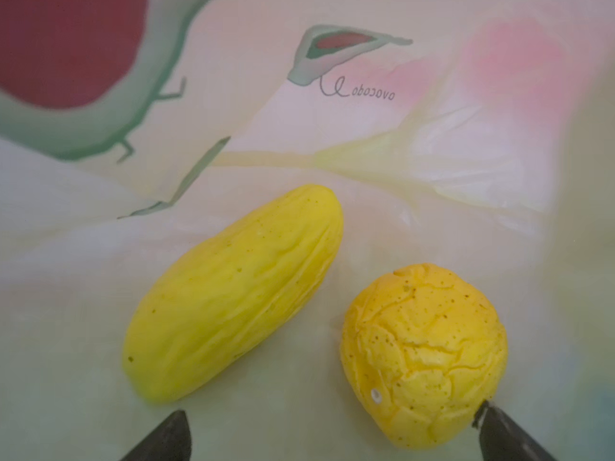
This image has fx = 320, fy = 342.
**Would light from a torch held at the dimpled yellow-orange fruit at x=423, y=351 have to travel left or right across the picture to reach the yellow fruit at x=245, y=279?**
Left

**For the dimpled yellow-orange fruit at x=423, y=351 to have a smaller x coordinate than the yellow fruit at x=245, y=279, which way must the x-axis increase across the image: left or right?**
Left

